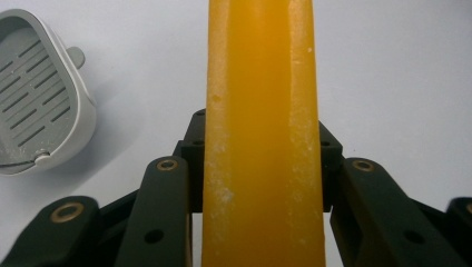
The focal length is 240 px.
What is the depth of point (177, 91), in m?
0.23
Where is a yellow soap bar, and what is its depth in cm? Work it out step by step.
Location: (263, 199)
Endpoints: (206, 133), (318, 133)
Apparent size = 318 − 206 = 112 px
Real size ≈ 3.4 cm
Distance from the camera = focal length × real size / apparent size = 240 × 3.4 / 112 = 7.3 cm
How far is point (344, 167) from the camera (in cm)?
7.6
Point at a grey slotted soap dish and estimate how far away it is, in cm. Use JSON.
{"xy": [48, 116], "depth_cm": 18.0}
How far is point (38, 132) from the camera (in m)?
0.18
